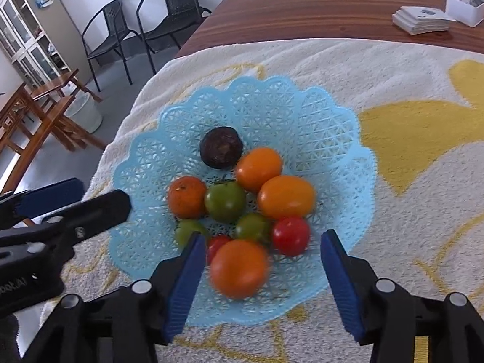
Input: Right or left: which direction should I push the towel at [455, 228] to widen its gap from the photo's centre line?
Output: right
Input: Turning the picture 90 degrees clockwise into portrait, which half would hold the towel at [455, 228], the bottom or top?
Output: bottom
